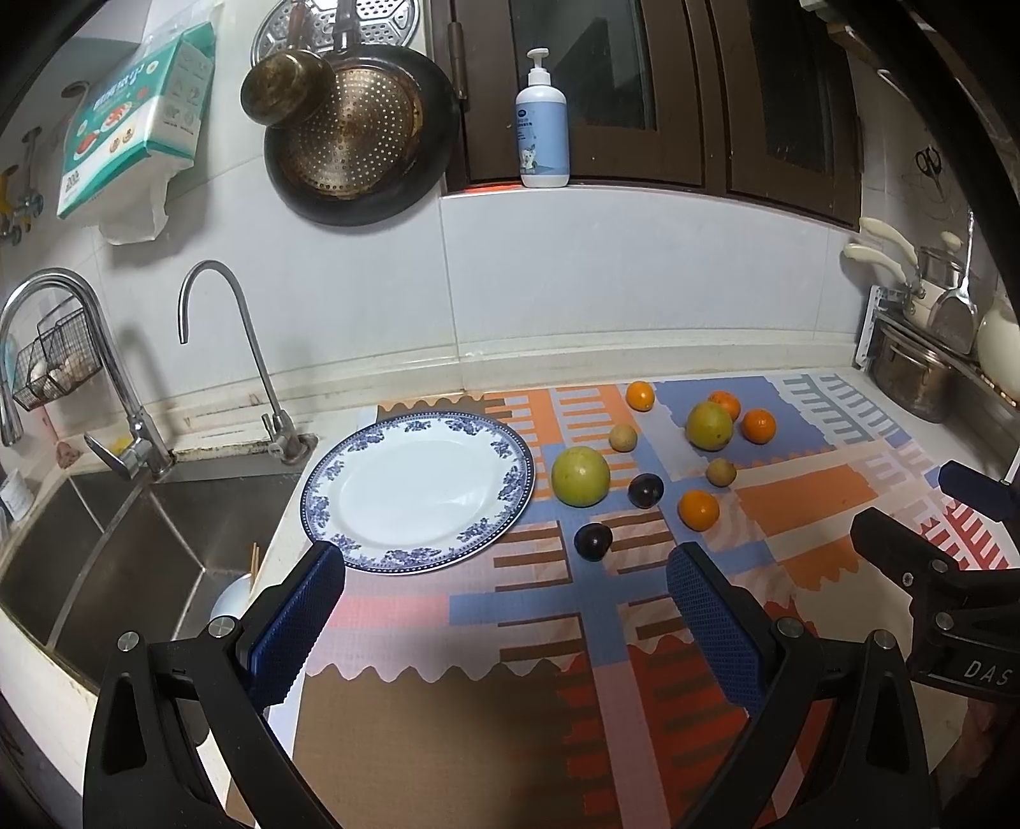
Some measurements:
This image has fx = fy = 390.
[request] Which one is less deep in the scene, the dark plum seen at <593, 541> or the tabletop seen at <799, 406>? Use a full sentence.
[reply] Of the dark plum seen at <593, 541> and the tabletop seen at <799, 406>, the lower depth value goes to the dark plum.
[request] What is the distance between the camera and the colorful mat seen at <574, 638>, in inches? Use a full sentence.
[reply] In this image, the depth of the colorful mat seen at <574, 638> is roughly 8.8 inches.
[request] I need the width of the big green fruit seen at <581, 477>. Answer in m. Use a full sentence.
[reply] The real-world width of the big green fruit seen at <581, 477> is close to 0.049 meters.
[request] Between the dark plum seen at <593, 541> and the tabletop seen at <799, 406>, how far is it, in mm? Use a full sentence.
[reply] Measured point to point, the tabletop seen at <799, 406> and the dark plum seen at <593, 541> are 387 millimeters apart.
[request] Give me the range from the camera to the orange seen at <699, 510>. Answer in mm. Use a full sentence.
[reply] The orange seen at <699, 510> lies at roughly 274 millimeters from the camera.
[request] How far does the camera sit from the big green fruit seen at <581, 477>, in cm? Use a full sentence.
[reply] The big green fruit seen at <581, 477> lies at roughly 30.4 centimeters from the camera.
